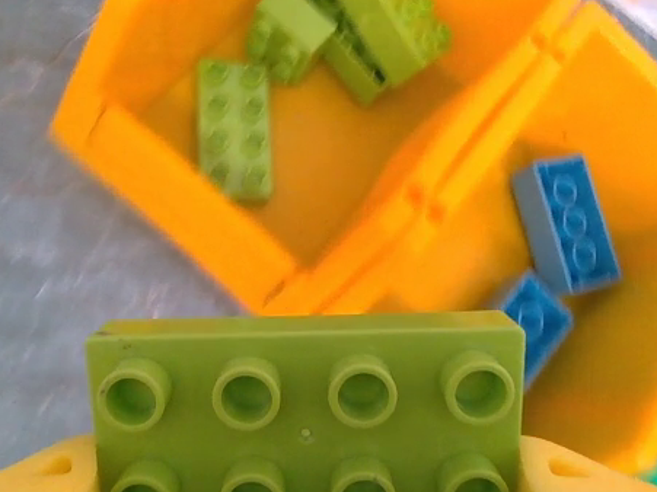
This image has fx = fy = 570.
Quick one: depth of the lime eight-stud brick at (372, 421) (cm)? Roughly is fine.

8

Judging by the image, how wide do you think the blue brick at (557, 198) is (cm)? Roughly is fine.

4

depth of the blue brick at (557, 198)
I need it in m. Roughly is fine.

0.27

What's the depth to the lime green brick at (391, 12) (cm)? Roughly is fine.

24

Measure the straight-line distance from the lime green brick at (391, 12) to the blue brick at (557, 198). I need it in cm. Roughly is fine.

12

